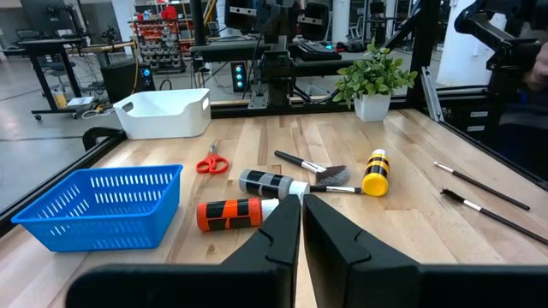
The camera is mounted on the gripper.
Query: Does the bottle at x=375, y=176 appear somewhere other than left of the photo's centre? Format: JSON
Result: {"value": "yes"}
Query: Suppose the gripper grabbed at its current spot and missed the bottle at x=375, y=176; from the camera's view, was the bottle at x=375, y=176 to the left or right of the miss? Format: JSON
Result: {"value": "right"}
